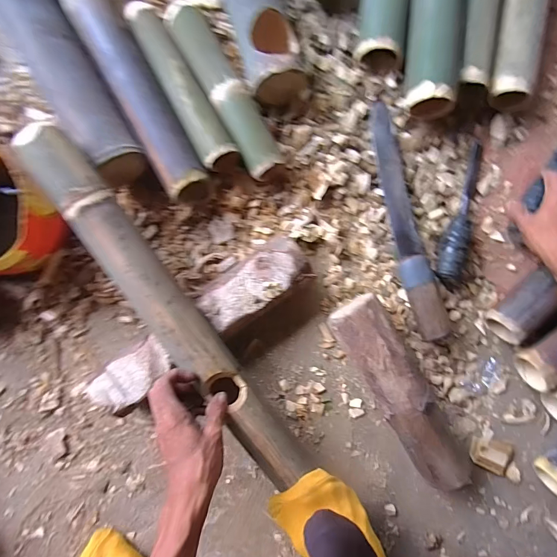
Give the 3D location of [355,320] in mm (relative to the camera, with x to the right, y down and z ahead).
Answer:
(93, 51, 441)

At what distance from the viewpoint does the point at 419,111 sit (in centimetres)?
46.7

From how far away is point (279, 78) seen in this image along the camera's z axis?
1.508 feet

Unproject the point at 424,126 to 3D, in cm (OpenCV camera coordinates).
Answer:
(19.5, -20.1, 50.0)

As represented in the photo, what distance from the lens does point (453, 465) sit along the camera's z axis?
425 millimetres

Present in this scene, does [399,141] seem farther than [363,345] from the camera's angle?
Yes

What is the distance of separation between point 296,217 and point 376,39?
9.19 inches

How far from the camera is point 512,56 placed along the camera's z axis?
1.515 ft

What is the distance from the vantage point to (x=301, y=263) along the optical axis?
1.488 ft

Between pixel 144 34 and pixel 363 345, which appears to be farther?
pixel 144 34

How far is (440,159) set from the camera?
50.8 centimetres

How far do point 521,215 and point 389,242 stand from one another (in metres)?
0.16

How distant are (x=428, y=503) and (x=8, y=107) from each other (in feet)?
2.49

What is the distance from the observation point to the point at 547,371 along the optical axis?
1.409 feet

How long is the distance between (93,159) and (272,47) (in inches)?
9.73

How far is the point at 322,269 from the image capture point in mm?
518

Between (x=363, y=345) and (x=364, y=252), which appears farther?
(x=364, y=252)

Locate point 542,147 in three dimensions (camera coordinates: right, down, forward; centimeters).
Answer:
(36.4, -17.8, 50.5)

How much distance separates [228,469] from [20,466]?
27.7 cm

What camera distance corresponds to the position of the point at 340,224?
507 mm

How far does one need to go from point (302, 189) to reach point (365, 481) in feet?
1.32
